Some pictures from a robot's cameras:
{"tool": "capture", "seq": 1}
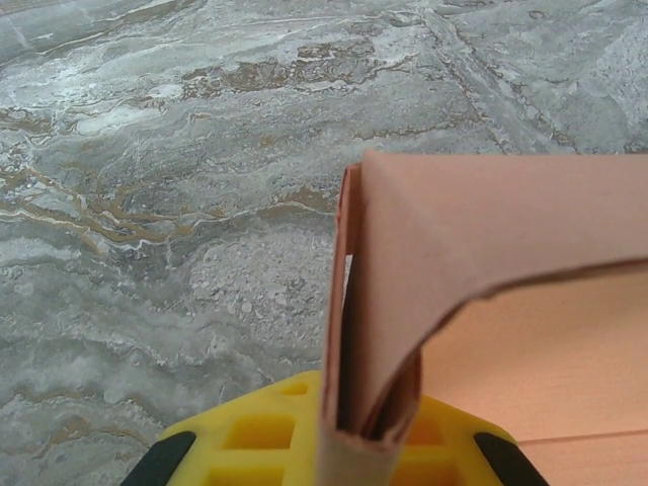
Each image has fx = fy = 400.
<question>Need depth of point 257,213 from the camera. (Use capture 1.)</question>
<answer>about 0.173 metres</answer>
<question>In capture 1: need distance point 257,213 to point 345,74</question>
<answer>about 0.111 metres</answer>
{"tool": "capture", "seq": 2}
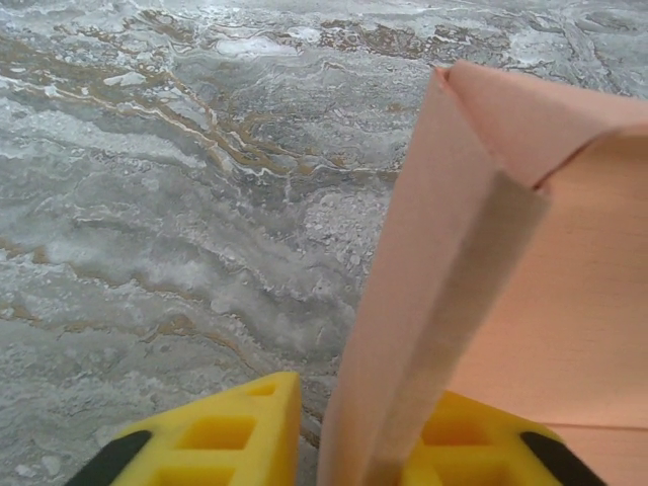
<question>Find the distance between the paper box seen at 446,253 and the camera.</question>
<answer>about 0.051 metres</answer>
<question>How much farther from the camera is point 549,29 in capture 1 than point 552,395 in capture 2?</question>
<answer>0.147 metres</answer>
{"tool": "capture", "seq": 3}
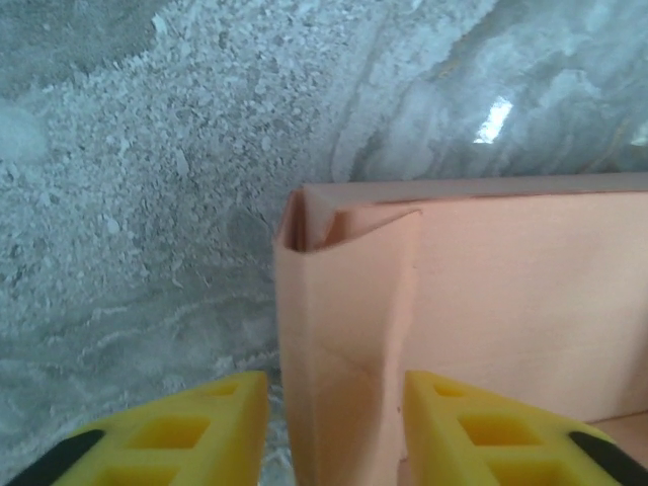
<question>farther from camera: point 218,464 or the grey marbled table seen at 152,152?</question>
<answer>the grey marbled table seen at 152,152</answer>
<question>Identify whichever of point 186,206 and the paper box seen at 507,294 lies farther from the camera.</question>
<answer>the paper box seen at 507,294</answer>
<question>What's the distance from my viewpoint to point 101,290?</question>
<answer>about 0.101 metres</answer>
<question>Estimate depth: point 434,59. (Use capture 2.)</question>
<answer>about 0.220 metres</answer>
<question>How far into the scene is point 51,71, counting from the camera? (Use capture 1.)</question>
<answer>about 0.212 metres</answer>
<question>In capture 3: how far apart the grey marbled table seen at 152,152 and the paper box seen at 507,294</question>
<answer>about 0.107 metres</answer>
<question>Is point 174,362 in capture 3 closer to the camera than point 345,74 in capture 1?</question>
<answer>yes</answer>
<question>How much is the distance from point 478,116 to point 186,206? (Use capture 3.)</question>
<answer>about 0.079 metres</answer>
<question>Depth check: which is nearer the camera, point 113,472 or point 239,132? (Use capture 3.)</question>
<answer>point 113,472</answer>
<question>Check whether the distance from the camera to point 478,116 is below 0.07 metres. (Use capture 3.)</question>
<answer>no</answer>
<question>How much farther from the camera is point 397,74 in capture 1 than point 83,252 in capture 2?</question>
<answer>0.105 metres</answer>
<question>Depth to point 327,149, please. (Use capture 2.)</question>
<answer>about 0.173 metres</answer>
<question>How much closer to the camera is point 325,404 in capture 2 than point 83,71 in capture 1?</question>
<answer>0.091 metres</answer>
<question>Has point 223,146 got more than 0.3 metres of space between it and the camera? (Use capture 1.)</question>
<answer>no</answer>
